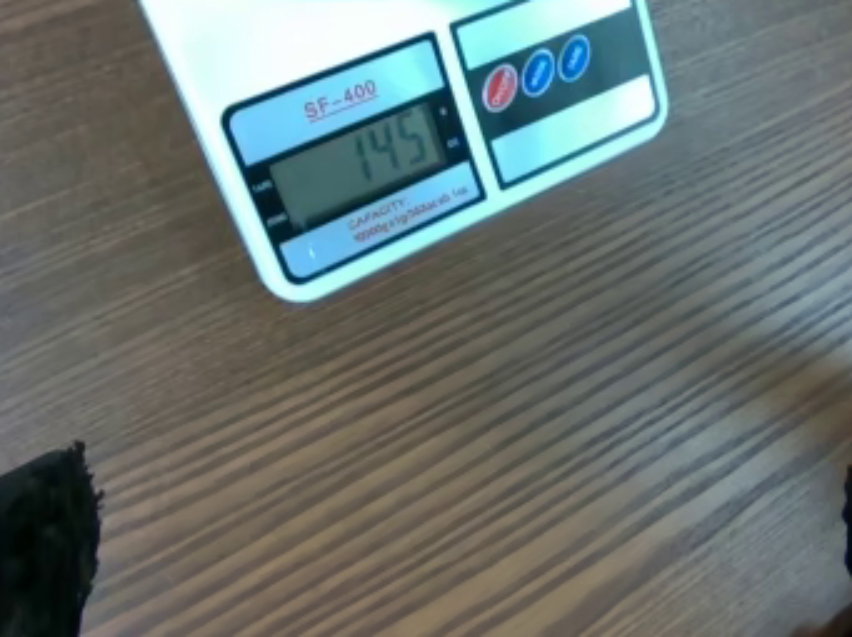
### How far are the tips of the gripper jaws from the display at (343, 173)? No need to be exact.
roughly 16 cm

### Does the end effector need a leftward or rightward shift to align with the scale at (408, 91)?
Looks like left.

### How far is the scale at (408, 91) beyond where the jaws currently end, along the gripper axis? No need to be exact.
Still 16 cm.

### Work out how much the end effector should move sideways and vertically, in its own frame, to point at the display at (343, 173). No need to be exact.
Move the gripper 4 cm left and 2 cm down.

